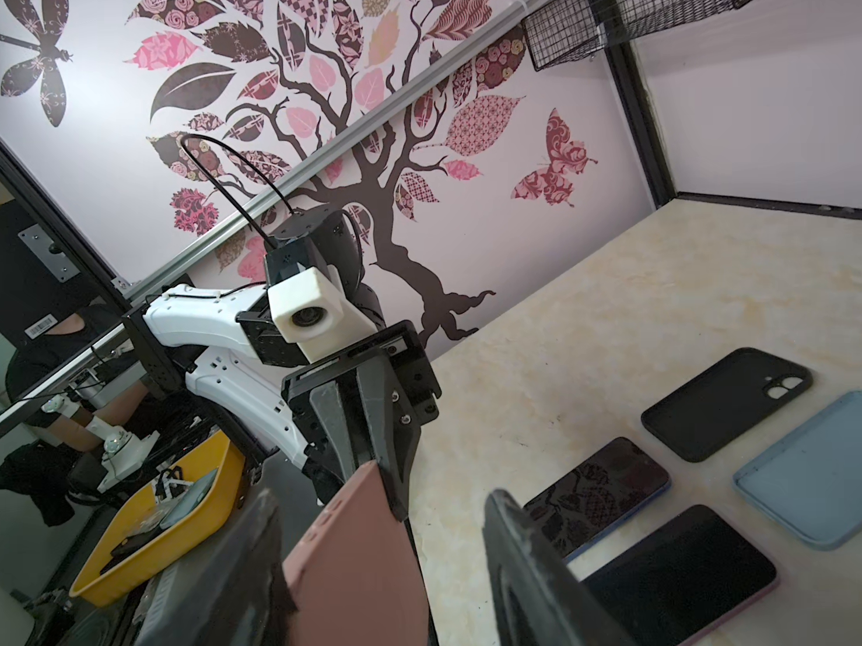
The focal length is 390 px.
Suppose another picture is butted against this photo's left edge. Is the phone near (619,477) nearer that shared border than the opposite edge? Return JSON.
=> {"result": "no"}
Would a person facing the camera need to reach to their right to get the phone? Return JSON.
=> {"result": "no"}
